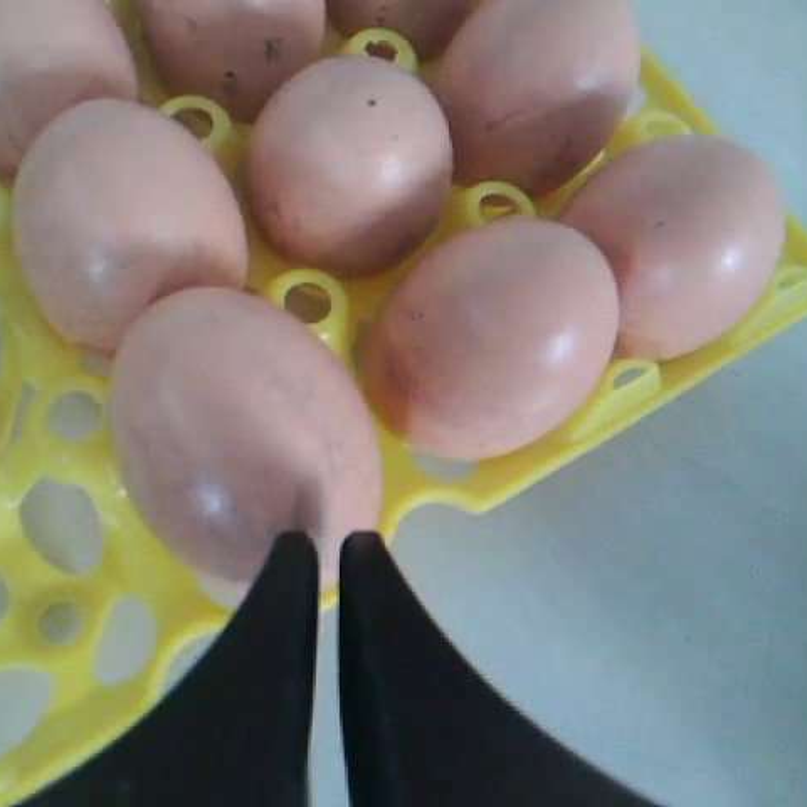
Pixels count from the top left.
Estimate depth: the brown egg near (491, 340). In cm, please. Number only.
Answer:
14.4
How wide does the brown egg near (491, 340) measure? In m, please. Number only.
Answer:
0.050
